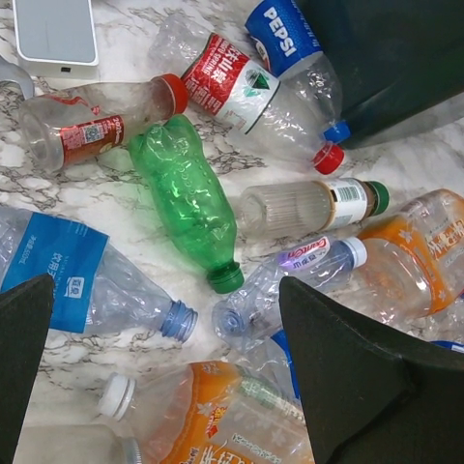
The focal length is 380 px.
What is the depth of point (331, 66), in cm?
41.3
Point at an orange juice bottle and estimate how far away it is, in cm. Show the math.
Pixel: (427, 251)
Opposite edges: (414, 200), (441, 309)
Span in the image = √((441 − 414)² + (309 − 200)²) = 112 px
Real span ≈ 11.5 cm
Depth = focal length × real span / span in the image = 380 × 11.5 / 112 = 39.0 cm
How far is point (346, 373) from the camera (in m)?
0.089
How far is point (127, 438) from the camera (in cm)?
28.0
